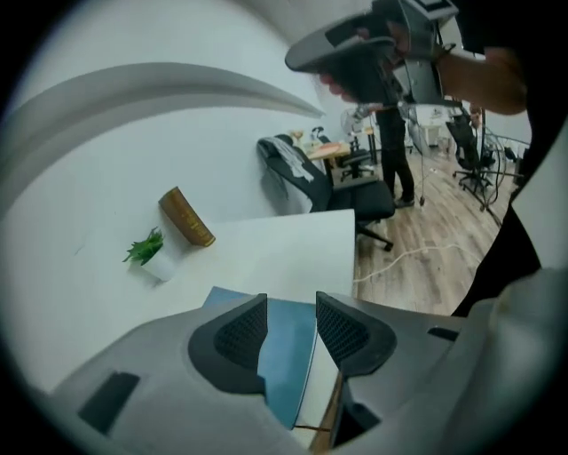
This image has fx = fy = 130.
> Find the distance between the blue notebook at column 290, row 347 and the camera. (in meters)
0.138
> What's the distance from my viewpoint to the point at column 231, row 339? (in meters)
0.054
> How far away does the point at column 286, row 141 sit from the point where this was shot? (in meters)
0.975
> From this vantage point, how far off is the point at column 287, row 116? (in meters)
1.336
> Along the viewing direction, how far away is the point at column 378, row 275? (in meters)
0.858
> Say how far the point at column 308, row 328 is from the blue notebook at column 290, row 347. (in meters)
0.034
> Determine whether the point at column 347, row 107 is positioned farther from the camera than the point at column 308, row 328. Yes or no?
yes
> How far is the point at column 321, row 125 from where the picture was taken? (in meters)
2.868
